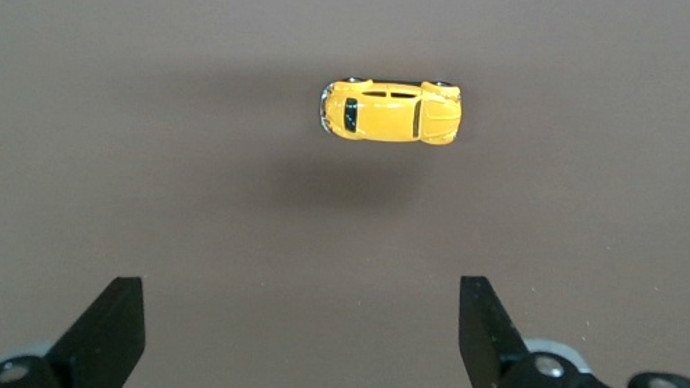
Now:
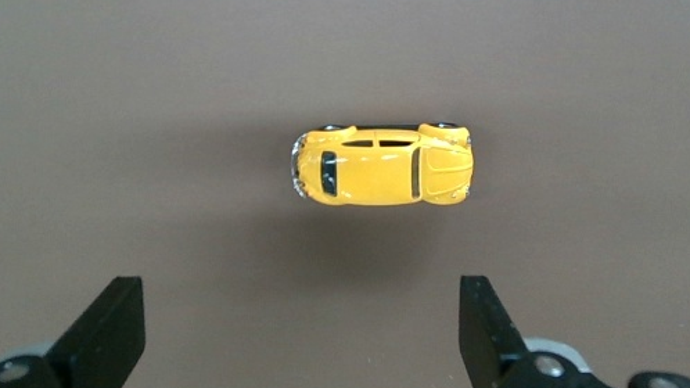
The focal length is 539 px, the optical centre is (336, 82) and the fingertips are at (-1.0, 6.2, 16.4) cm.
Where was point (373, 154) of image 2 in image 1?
[385, 102]
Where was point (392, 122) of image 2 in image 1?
[401, 78]
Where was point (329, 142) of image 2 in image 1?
[351, 90]
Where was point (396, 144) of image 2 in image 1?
[404, 96]
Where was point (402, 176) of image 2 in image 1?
[406, 121]
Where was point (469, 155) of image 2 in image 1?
[458, 108]
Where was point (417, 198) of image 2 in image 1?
[416, 138]
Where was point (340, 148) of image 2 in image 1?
[360, 96]
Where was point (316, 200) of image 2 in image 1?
[338, 134]
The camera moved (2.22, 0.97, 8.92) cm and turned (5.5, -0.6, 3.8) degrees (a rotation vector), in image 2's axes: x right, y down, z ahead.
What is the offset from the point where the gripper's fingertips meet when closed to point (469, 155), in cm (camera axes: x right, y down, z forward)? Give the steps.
Same point in image 1: (458, 108)
Lens distortion: small
Corrected for the turn = (458, 108) rotated by (-5.5, 0.6, -3.8) degrees = (468, 152)
Disparity in y = 152 - 155 = -3 px, too small to triangulate
Depth by eye: about 32.0 cm
Right of the camera = (x - centre x) * depth / focal length = (469 - 336) * 32.0 / 539 = 7.9 cm
Down from the camera = (y - centre y) * depth / focal length = (155 - 82) * 32.0 / 539 = 4.3 cm
Offset = (right, down, depth) - fingertips = (7.9, 4.3, 32.0) - (-1.0, 6.2, 16.4) = (8.9, -1.9, 15.6) cm
Between the fingers? no
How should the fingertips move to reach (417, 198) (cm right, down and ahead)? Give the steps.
Same point in image 1: (416, 138)
Lens distortion: small
Corrected for the turn = (416, 138) rotated by (-5.5, 0.6, -3.8) degrees = (428, 185)
Disparity in y = 185 - 198 = -13 px
Pixels from centre = 185 - 82 = 103 px
Depth = (focal length * move down - pixels from centre * move ahead) / disparity = (539 * 0.97 - 103 * 8.92) / (-13) = (522.83 - 918.76) / (-13) = -395.93 / (-13) = 30.5 cm
Right of the camera = (x - centre x) * depth / focal length = (417 - 336) * 30.5 / 539 = 4.6 cm
Down from the camera = (y - centre y) * depth / focal length = (198 - 82) * 30.5 / 539 = 6.6 cm
Offset = (right, down, depth) - fingertips = (4.6, 6.6, 30.5) - (-1.0, 6.2, 16.4) = (5.6, 0.4, 14.1) cm
Between the fingers? no
